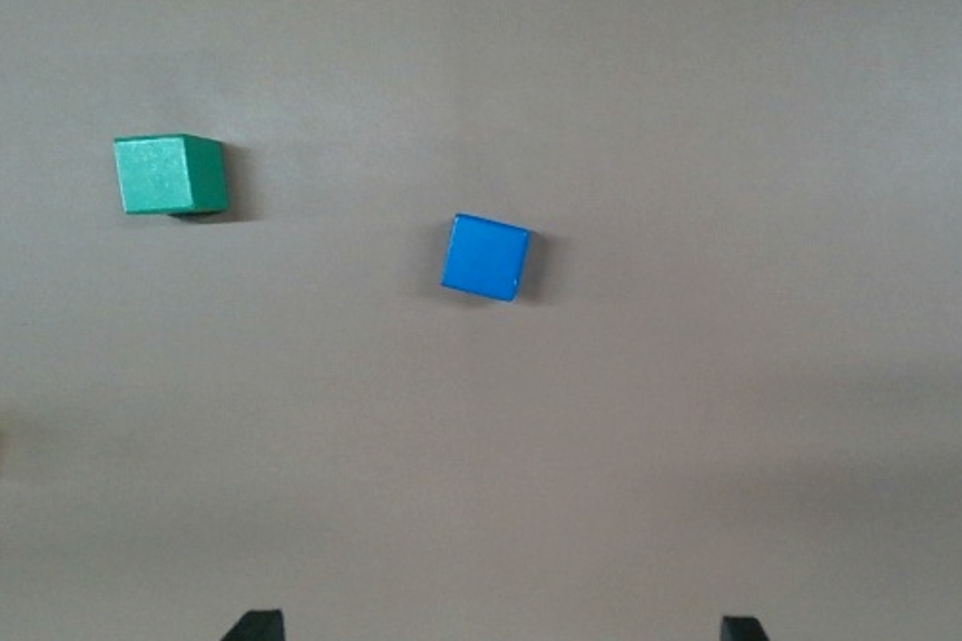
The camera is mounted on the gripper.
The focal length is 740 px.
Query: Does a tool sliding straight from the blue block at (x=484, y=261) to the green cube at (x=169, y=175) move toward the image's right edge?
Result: no
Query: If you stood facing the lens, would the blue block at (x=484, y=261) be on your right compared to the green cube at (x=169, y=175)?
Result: no
